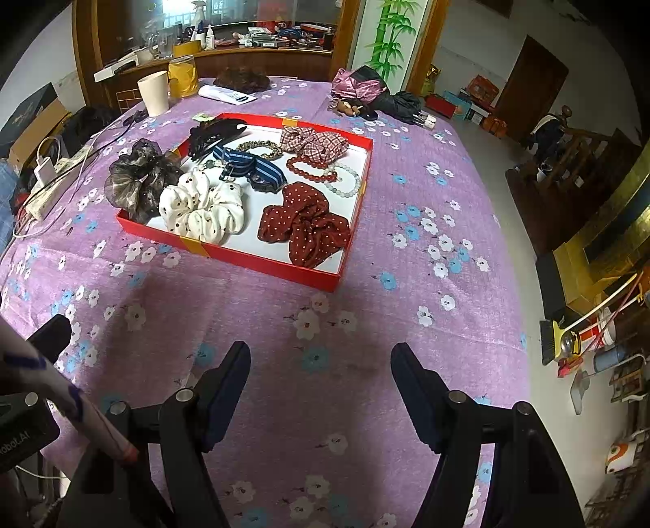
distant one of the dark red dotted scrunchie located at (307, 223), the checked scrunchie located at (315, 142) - the checked scrunchie
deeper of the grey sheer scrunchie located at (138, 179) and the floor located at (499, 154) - the floor
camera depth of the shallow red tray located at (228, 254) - 21.2 centimetres
